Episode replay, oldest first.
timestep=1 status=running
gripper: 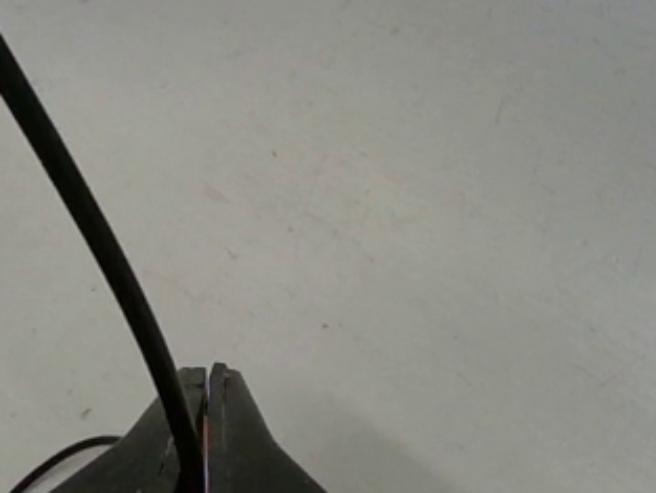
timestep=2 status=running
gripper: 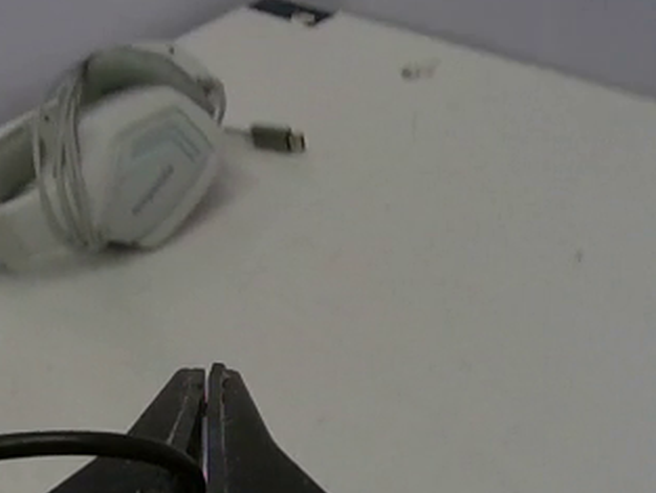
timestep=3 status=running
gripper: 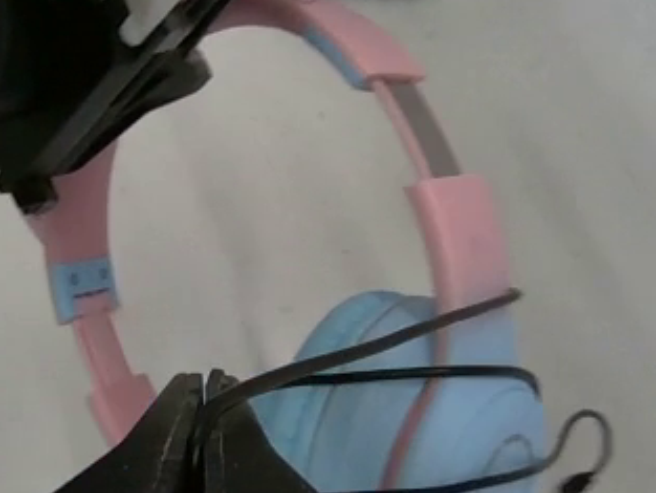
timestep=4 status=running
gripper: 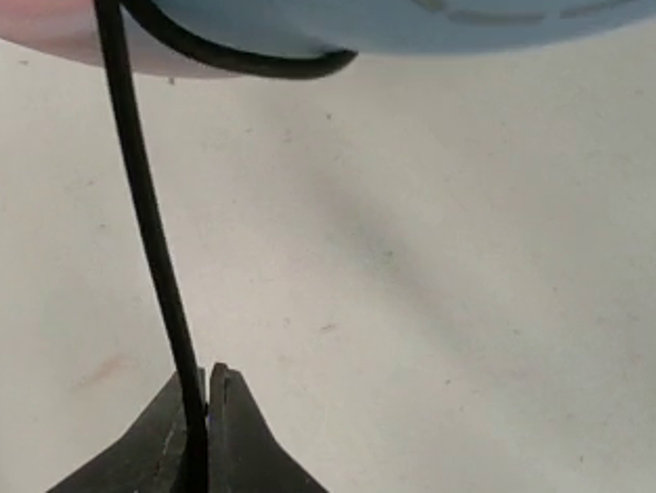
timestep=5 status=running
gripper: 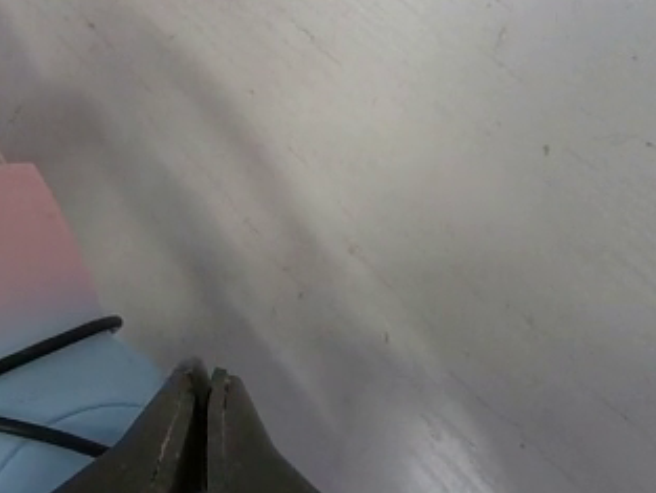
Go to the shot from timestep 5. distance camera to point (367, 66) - 20 centimeters
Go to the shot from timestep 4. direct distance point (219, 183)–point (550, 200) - 16 centimeters
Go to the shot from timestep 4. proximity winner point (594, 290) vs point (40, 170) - point (594, 290)
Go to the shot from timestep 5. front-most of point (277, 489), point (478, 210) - point (277, 489)
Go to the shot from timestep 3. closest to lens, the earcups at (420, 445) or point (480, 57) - the earcups at (420, 445)
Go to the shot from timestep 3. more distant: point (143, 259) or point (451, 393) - point (143, 259)
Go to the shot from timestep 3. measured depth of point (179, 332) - 46 centimeters
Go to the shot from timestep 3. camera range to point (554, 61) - 48 centimeters
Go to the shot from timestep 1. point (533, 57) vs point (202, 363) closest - point (202, 363)
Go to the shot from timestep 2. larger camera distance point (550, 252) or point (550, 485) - point (550, 252)
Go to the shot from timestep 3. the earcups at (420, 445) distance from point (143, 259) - 30 centimeters
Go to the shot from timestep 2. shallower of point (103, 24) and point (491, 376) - point (491, 376)
